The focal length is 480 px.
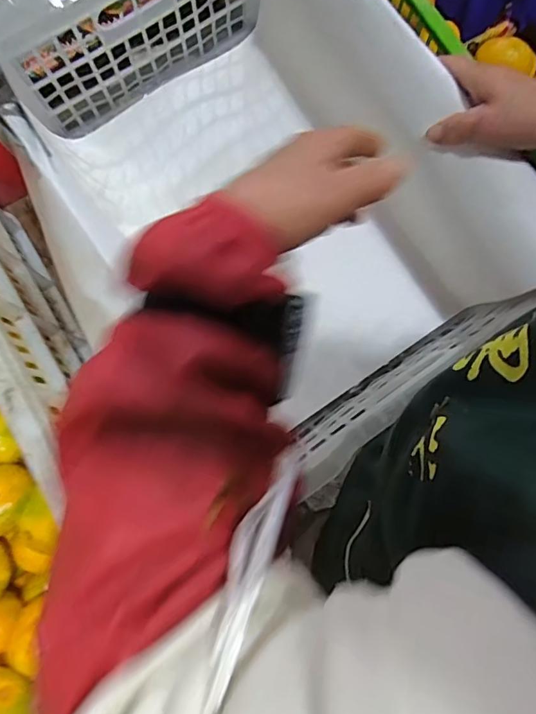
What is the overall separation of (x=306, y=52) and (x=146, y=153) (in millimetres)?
235

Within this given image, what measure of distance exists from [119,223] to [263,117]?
9.40 inches

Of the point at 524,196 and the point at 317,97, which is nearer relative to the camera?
the point at 524,196

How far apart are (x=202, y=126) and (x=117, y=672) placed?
604 mm

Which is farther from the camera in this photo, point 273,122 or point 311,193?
point 273,122

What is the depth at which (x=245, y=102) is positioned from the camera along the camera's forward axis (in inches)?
24.20

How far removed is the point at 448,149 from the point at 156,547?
402 millimetres

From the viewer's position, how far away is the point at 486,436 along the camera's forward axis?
9.05 inches

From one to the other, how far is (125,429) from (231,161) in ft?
1.62

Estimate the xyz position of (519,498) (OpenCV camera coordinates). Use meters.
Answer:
(0.097, 0.054, 0.193)

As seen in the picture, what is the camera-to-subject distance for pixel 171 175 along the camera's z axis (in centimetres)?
61.0

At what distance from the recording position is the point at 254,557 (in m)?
0.20

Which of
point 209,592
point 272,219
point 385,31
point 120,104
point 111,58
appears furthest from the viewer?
point 120,104

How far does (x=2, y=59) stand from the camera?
0.45 meters

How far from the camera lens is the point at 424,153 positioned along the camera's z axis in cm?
43.0

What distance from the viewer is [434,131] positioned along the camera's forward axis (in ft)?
1.35

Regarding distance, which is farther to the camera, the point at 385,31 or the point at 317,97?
the point at 317,97

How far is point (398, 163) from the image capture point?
0.880 ft

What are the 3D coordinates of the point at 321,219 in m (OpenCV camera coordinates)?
(0.029, -0.074, 0.251)

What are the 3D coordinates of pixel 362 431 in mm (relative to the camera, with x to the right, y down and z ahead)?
(79, 60, 410)

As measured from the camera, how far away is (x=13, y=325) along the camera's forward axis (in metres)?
0.46

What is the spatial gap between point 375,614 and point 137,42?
61.3 centimetres

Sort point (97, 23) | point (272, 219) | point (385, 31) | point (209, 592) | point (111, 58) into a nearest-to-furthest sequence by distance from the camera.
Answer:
1. point (209, 592)
2. point (272, 219)
3. point (385, 31)
4. point (97, 23)
5. point (111, 58)
